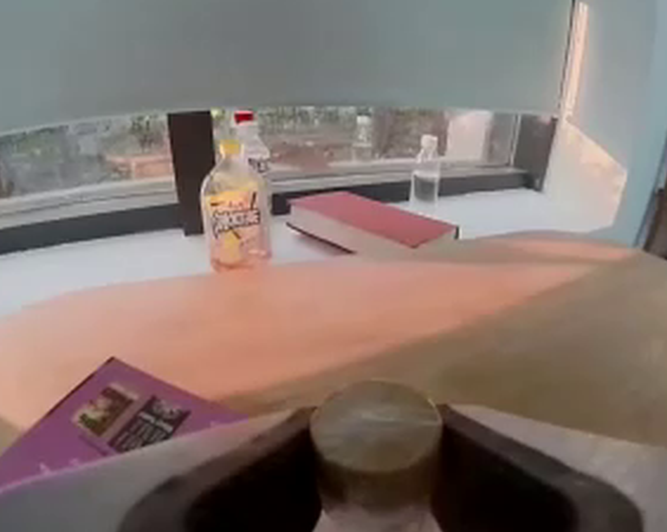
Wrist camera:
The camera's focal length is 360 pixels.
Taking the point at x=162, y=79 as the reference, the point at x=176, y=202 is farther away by 8.0 inches.
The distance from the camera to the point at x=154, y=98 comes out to 19.2 inches.
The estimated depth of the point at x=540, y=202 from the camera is 35.2 inches.
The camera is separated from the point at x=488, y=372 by 11.5 inches.
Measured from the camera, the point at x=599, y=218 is 31.1 inches away.
